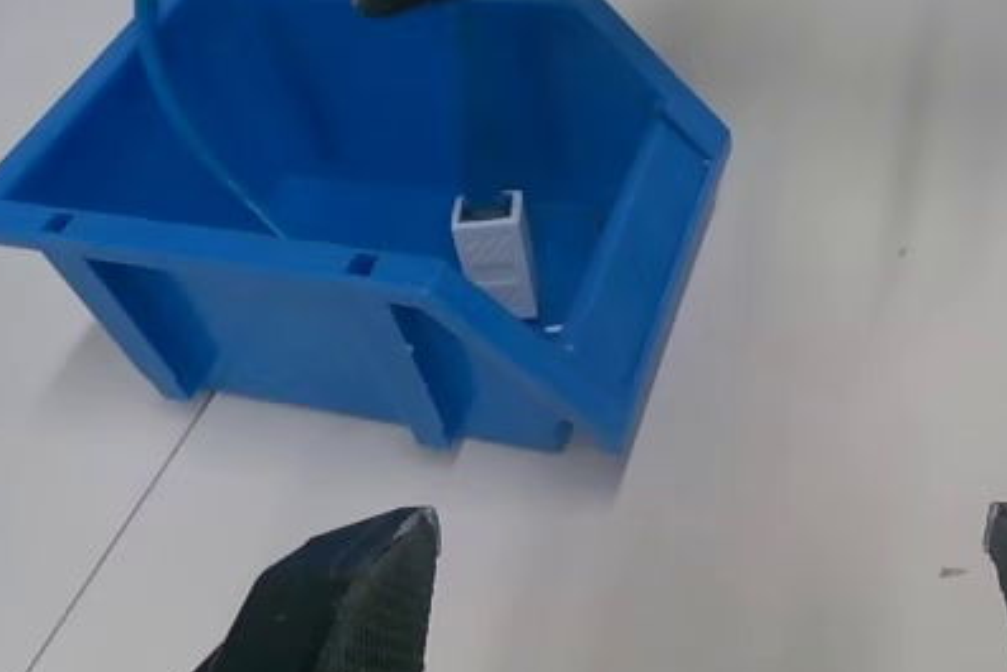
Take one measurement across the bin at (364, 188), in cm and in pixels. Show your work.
Real span ≈ 18.5 cm
Opposite edges: (34, 127), (695, 250)
Span in the image = √((695 - 34)² + (250 - 127)²) = 672 px
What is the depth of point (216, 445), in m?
0.30
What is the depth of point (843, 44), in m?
0.36
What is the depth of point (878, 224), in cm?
30.8
